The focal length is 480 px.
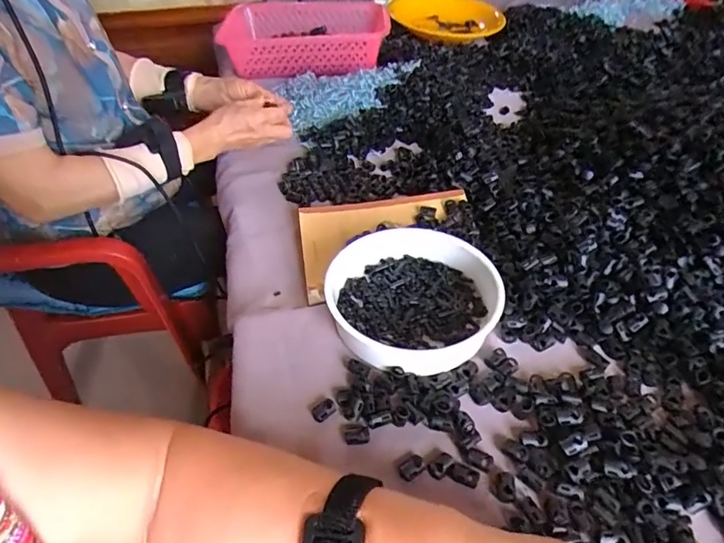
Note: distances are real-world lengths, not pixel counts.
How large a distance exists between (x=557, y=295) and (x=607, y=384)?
9.6cm

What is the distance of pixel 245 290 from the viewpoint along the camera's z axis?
0.52 m

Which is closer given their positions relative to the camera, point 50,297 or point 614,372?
point 614,372

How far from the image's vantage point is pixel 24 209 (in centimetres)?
55.1

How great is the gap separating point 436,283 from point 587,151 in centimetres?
29.2

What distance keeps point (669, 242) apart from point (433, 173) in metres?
0.28

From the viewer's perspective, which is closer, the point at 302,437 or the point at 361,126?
the point at 302,437

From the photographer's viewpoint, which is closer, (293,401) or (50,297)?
(293,401)

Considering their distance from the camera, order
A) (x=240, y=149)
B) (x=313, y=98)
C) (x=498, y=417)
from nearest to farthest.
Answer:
(x=498, y=417) < (x=240, y=149) < (x=313, y=98)

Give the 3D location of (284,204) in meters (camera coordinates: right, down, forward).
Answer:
(-0.104, -0.089, 0.643)

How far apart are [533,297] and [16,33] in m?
0.60

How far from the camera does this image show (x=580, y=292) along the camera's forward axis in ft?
1.55

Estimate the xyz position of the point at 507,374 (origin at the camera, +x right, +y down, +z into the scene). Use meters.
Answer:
(0.129, 0.091, 0.425)

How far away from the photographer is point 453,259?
51.4cm

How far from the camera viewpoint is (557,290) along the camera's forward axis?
0.48 metres

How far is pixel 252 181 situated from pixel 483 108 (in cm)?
39.8

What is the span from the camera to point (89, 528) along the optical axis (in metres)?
0.27

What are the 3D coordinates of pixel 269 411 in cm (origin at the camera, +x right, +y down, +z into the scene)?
(-7.8, 11.9, 40.3)

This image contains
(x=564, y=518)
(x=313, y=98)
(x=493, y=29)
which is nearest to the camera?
(x=564, y=518)

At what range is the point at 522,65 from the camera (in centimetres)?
87.0

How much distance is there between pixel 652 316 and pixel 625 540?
0.680 ft

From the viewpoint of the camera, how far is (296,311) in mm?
485

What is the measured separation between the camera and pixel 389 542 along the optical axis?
263mm
